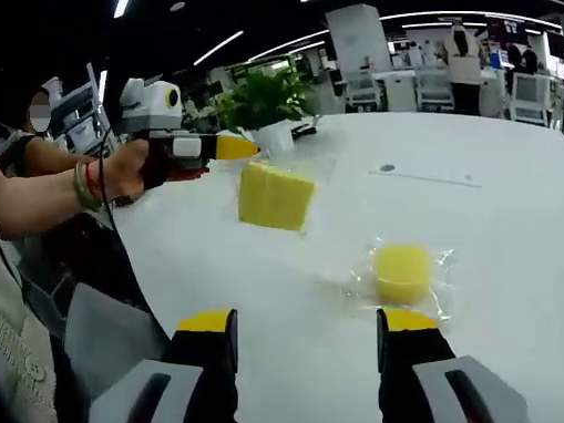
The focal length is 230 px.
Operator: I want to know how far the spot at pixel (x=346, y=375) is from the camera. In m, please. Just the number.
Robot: 0.208
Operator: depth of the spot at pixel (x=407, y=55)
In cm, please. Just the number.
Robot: 397.0
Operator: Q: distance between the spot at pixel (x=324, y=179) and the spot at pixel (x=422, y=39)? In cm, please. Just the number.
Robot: 580.6
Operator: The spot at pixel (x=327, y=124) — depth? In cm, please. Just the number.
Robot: 106.4
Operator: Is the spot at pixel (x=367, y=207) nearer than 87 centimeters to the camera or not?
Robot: yep
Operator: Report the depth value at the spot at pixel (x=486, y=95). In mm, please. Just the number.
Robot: 1633
